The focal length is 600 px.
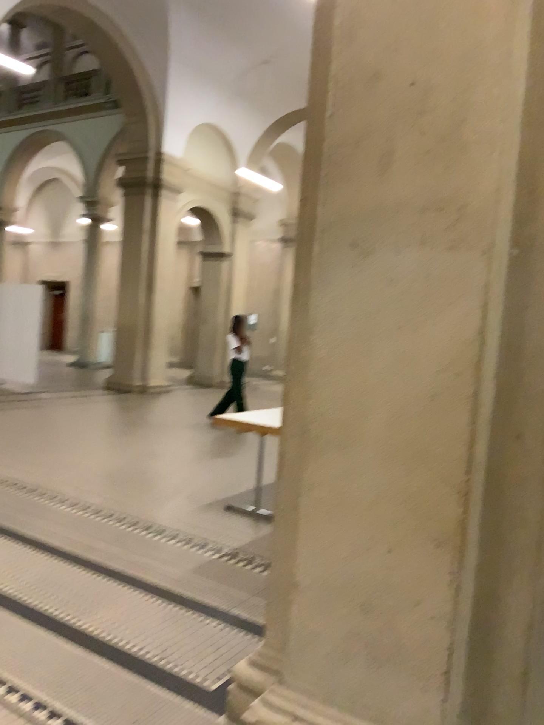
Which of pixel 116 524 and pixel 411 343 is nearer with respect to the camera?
pixel 411 343

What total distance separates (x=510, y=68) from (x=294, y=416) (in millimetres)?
1203

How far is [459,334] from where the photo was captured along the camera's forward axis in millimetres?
1721

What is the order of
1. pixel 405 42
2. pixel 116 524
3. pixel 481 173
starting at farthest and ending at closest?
pixel 116 524 → pixel 405 42 → pixel 481 173

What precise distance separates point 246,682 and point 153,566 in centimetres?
152

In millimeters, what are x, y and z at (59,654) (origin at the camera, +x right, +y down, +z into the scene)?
(-915, 1258, 2590)

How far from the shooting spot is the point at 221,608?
311 cm

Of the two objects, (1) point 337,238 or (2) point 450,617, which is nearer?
(2) point 450,617

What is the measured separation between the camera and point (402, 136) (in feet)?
5.92

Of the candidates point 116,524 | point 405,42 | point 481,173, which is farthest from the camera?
point 116,524

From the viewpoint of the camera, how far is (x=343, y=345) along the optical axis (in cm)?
191

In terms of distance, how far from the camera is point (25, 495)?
469 centimetres

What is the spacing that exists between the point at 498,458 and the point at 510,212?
0.74m

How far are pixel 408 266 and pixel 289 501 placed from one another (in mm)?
885

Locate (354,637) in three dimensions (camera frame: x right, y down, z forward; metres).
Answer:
(0.25, 0.86, 1.88)

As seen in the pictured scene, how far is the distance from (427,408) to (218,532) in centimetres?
283

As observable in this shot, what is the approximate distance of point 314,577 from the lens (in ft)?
6.39

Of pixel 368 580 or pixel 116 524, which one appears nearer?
pixel 368 580

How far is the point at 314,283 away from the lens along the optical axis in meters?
1.98

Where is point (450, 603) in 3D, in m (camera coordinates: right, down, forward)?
(0.51, 0.70, 1.74)

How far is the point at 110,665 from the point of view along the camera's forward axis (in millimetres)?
2531

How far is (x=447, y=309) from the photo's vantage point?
1.74 metres

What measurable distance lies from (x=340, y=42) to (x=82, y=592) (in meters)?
2.85
